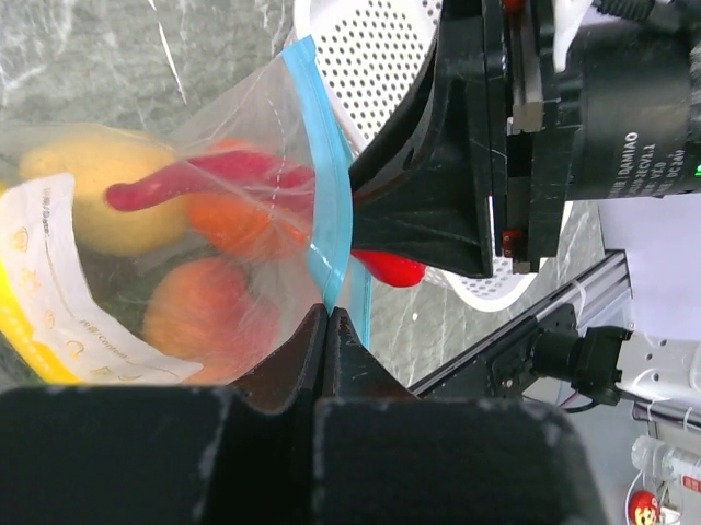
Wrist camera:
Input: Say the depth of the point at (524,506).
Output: Approximately 2.8 centimeters
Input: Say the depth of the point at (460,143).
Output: Approximately 12.9 centimeters
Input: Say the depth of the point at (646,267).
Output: Approximately 72.7 centimeters
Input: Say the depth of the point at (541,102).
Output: Approximately 9.6 centimeters
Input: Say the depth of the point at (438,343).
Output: Approximately 50.1 centimeters
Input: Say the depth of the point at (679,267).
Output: Approximately 68.5 centimeters
